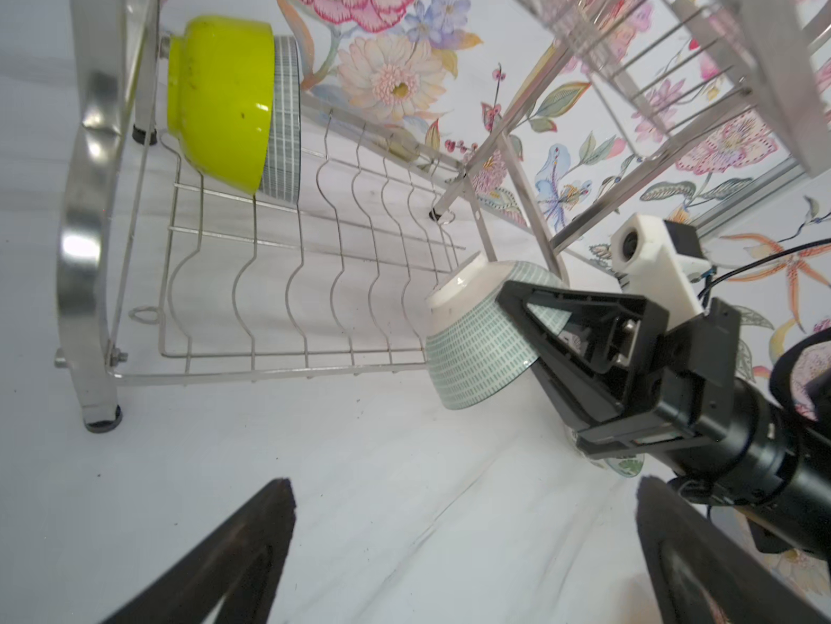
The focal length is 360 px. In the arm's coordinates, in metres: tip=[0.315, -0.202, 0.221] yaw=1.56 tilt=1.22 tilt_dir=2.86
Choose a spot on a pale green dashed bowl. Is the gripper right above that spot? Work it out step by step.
Pale green dashed bowl: pixel (480, 353)
Going straight down, the gripper lands at: (267, 562)
Gap right in the image ≈ 0.049 m
Gap up in the image ≈ 0.083 m
Image right, in the arm's axes = (cos(yaw), sin(yaw)) = (cos(1.56), sin(1.56)) = (0.011, 1.000)
Image up, in the arm's axes = (-sin(yaw), cos(yaw)) = (-1.000, 0.011)
Move = gap right · image right + gap up · image up = 0.049 · (0.011, 1.000) + 0.083 · (-1.000, 0.011) = (-0.082, 0.050) m
New position = tip + move = (0.315, -0.202) + (-0.082, 0.050) = (0.233, -0.152) m
Distance to move = √((-0.082)² + 0.050²) = 0.096 m
Lined up (within 0.02 m)? 0.096 ≥ 0.02, so no
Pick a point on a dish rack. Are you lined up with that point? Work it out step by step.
Dish rack: pixel (325, 276)
Going straight down, the gripper lands at: (267, 562)
Gap right in the image ≈ -0.015 m (measured in the arm's xy plane; from this camera angle, the point appears right of the landing spot)
Gap up in the image ≈ 0.219 m
Image right, in the arm's axes = (cos(yaw), sin(yaw)) = (cos(1.56), sin(1.56)) = (0.011, 1.000)
Image up, in the arm's axes = (-sin(yaw), cos(yaw)) = (-1.000, 0.011)
Move = gap right · image right + gap up · image up = -0.015 · (0.011, 1.000) + 0.219 · (-1.000, 0.011) = (-0.219, -0.013) m
New position = tip + move = (0.315, -0.202) + (-0.219, -0.013) = (0.096, -0.215) m
Distance to move = √((-0.219)² + (-0.013)²) = 0.219 m
Lined up (within 0.02 m)? 0.219 ≥ 0.02, so no
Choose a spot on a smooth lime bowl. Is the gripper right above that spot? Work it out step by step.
Smooth lime bowl: pixel (222, 55)
Going straight down, the gripper lands at: (267, 562)
Gap right in the image ≈ -0.128 m
Gap up in the image ≈ 0.225 m
Image right, in the arm's axes = (cos(yaw), sin(yaw)) = (cos(1.56), sin(1.56)) = (0.011, 1.000)
Image up, in the arm's axes = (-sin(yaw), cos(yaw)) = (-1.000, 0.011)
Move = gap right · image right + gap up · image up = -0.128 · (0.011, 1.000) + 0.225 · (-1.000, 0.011) = (-0.226, -0.126) m
New position = tip + move = (0.315, -0.202) + (-0.226, -0.126) = (0.089, -0.328) m
Distance to move = √((-0.226)² + (-0.126)²) = 0.259 m
Lined up (within 0.02 m)? 0.259 ≥ 0.02, so no
